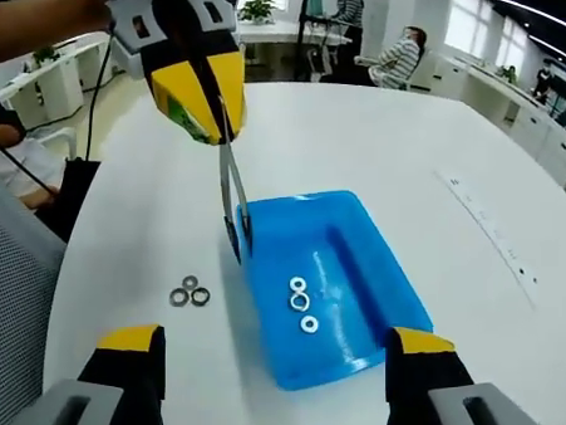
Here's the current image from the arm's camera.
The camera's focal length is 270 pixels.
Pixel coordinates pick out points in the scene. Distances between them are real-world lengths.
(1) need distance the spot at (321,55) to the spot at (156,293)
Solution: approx. 235.2 cm
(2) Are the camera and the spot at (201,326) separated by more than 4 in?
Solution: yes
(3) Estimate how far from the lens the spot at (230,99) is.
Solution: approx. 12.1 cm
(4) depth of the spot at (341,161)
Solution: approx. 41.1 cm
